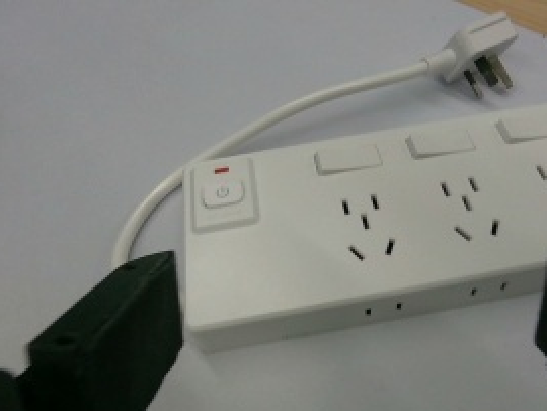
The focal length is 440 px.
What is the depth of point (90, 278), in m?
0.207
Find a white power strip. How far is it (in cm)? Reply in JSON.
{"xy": [404, 221], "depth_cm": 18.4}
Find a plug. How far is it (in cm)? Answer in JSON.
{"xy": [473, 49], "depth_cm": 23.3}
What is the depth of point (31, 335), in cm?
19.3
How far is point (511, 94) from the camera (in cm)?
25.7
